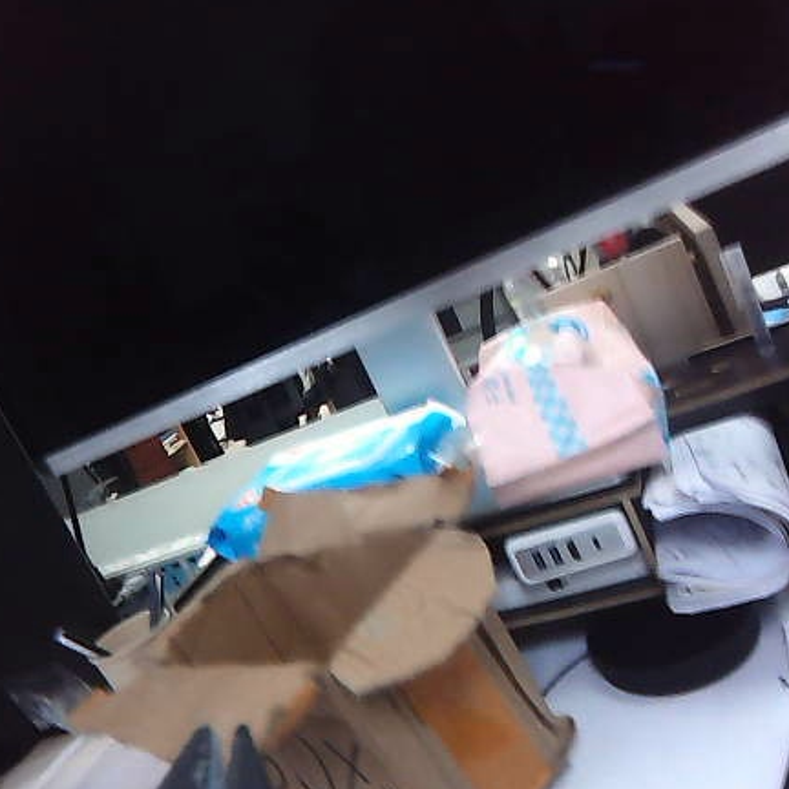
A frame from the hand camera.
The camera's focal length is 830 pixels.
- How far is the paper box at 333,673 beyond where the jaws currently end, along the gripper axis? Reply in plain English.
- Depth-wise, along the approach, the paper box at 333,673 lies in front of the fingers by 20.1 centimetres.
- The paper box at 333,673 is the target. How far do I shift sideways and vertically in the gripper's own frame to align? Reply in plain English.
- The sideways and vertical offset from the gripper's axis to the paper box at 333,673 is 1.7 centimetres to the right and 21.8 centimetres down.
